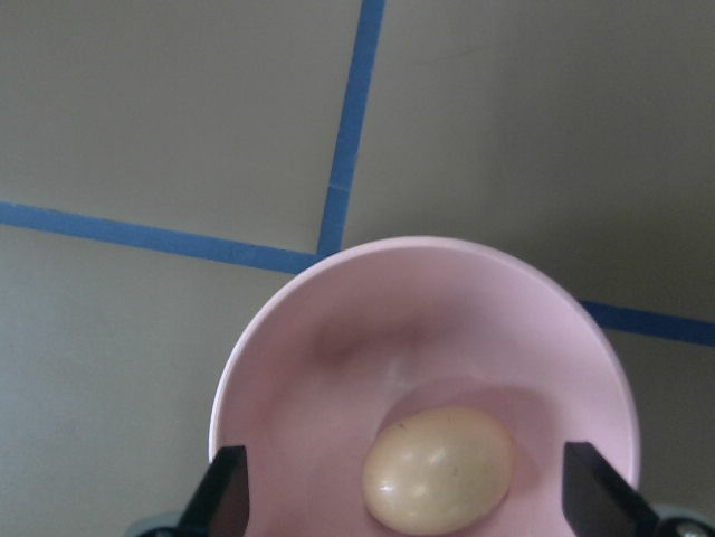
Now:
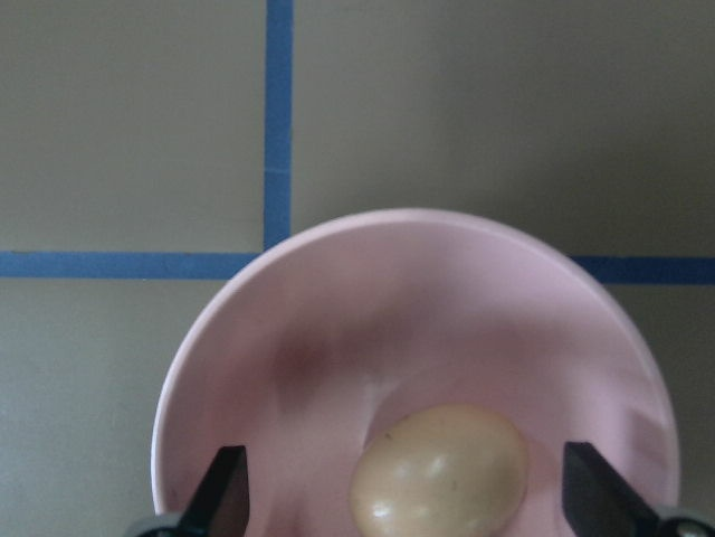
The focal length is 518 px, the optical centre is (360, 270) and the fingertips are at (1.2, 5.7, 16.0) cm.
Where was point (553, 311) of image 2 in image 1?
[557, 341]
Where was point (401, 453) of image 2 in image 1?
[411, 440]
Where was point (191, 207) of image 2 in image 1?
[261, 206]
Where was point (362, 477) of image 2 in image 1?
[375, 456]
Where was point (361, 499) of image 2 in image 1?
[372, 475]
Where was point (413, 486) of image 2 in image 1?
[419, 468]
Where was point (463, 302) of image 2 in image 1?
[480, 323]
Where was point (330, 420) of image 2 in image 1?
[353, 403]
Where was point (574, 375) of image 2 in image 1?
[563, 398]
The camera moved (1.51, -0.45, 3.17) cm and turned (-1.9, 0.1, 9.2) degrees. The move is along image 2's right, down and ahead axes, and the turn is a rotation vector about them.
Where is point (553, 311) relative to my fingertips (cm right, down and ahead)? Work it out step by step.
Same point in image 1: (557, 341)
Lens distortion: small
Corrected for the turn = (557, 341) rotated by (1.9, -0.1, -9.2) degrees = (563, 291)
Disparity in y = 291 - 311 = -20 px
Pixels from centre = 291 - 270 = 21 px
Depth = (focal length × move down - pixels from centre × move ahead) / disparity = (518 × (-0.45) - 21 × 3.17) / (-20) = (-233.1 - 66.57) / (-20) = -299.67 / (-20) = 15.0 cm
Right of the camera = (x - centre x) × depth / focal length = (553 - 360) × 15.0 / 518 = 5.6 cm
Down from the camera = (y - centre y) × depth / focal length = (311 - 270) × 15.0 / 518 = 1.2 cm
From the fingertips = (right, down, depth) - fingertips = (5.6, 1.2, 15.0) - (1.2, 5.7, 16.0) = (4.4, -4.5, -1.0) cm
Between the fingers? no
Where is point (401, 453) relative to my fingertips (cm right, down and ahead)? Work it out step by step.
Same point in image 1: (411, 440)
Lens distortion: small
Corrected for the turn = (411, 440) rotated by (1.9, -0.1, -9.2) degrees = (434, 411)
Disparity in y = 411 - 453 = -42 px
Pixels from centre = 411 - 270 = 141 px
Depth = (focal length × move down - pixels from centre × move ahead) / disparity = (518 × (-0.45) - 141 × 3.17) / (-42) = (-233.1 - 446.97) / (-42) = -680.07 / (-42) = 16.2 cm
Right of the camera = (x - centre x) × depth / focal length = (401 - 360) × 16.2 / 518 = 1.3 cm
Down from the camera = (y - centre y) × depth / focal length = (453 - 270) × 16.2 / 518 = 5.7 cm
From the fingertips = (right, down, depth) - fingertips = (1.3, 5.7, 16.2) - (1.2, 5.7, 16.0) = (0.1, 0.0, 0.2) cm
Between the fingers? yes
